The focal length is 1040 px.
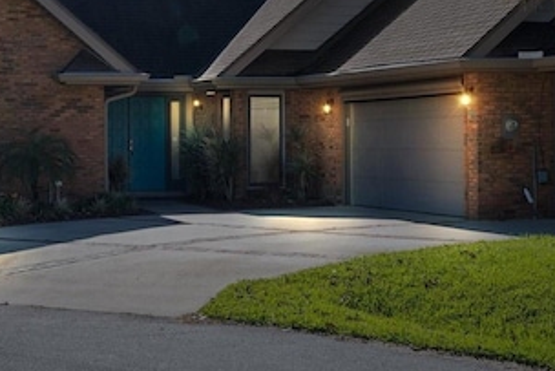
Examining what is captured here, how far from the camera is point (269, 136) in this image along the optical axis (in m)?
23.3

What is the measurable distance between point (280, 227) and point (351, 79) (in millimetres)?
4406

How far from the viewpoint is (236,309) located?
1029 cm

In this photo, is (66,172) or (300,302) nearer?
(300,302)

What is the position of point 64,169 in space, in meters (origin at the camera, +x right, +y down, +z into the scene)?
(-4.16, -0.32, 20.21)

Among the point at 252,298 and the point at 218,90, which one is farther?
the point at 218,90

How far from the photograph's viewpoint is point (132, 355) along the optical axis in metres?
8.33

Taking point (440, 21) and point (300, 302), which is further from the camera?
point (440, 21)

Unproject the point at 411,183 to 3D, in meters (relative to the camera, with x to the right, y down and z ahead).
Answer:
(2.57, -0.04, 20.21)

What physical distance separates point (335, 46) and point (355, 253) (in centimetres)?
959

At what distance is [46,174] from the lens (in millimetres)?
20011

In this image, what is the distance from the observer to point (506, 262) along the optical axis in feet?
41.3

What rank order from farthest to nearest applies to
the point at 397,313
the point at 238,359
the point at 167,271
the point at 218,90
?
the point at 218,90 → the point at 167,271 → the point at 397,313 → the point at 238,359

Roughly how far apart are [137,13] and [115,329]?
1721cm

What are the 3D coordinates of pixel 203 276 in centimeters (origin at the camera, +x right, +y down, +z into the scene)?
(-88, 108, 1239)

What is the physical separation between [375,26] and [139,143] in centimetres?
622

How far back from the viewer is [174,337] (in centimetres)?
914

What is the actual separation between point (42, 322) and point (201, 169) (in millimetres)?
13429

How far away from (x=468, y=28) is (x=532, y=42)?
3.79 feet

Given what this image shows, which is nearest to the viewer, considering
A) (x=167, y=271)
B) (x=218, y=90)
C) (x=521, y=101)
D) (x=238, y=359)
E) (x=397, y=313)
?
(x=238, y=359)

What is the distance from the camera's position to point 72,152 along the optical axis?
20594 mm

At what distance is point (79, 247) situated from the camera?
48.9 feet

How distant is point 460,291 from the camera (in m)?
11.0
